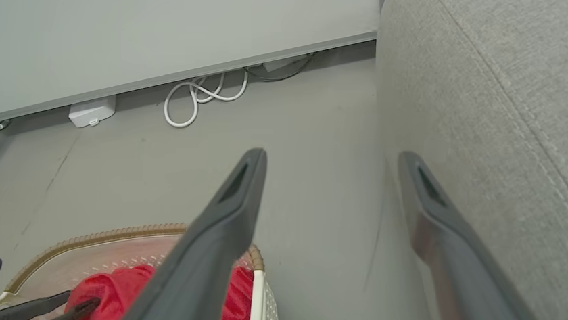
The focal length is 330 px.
What's the distance from my viewpoint to point (393, 4)?
(A) 48.0 cm
(B) 30.6 cm
(C) 75.2 cm
Answer:
(B) 30.6 cm
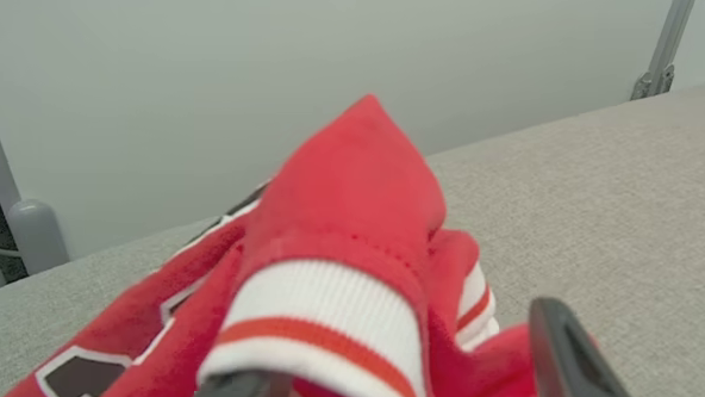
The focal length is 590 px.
What's the distance from my viewpoint to point (179, 41)?
(A) 27.8 cm
(B) 60.4 cm
Answer:
(B) 60.4 cm
